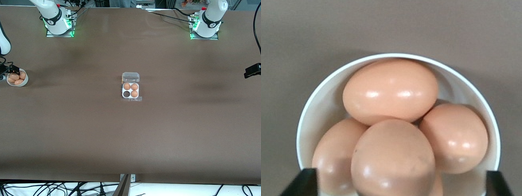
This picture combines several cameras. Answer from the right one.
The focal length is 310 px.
[request] how far left-right is the top egg seen at x=393, y=166 relative to the hand
Report lengths in m.
[reply] left 0.005
[request] vertical gripper-frame offset to the top egg seen at x=393, y=166? Report lengths in m.
[reply] up 0.010
[request] What's the depth of the top egg seen at x=393, y=166 in this frame? Report lengths in m.
[reply] 0.156
